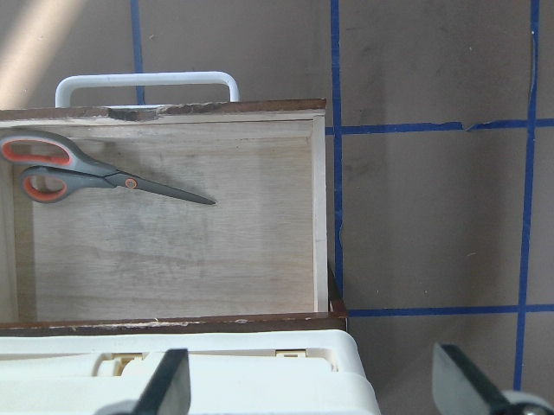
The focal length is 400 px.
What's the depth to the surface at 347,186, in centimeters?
Roughly 50 cm.
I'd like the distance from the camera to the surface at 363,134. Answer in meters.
About 0.50 m from the camera.
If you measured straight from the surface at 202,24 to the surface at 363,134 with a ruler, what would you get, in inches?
Somewhere around 9 in.
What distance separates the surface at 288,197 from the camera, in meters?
Depth: 0.39 m.
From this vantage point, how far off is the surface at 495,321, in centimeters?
Somewhere near 52 cm.
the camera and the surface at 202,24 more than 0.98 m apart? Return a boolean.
false
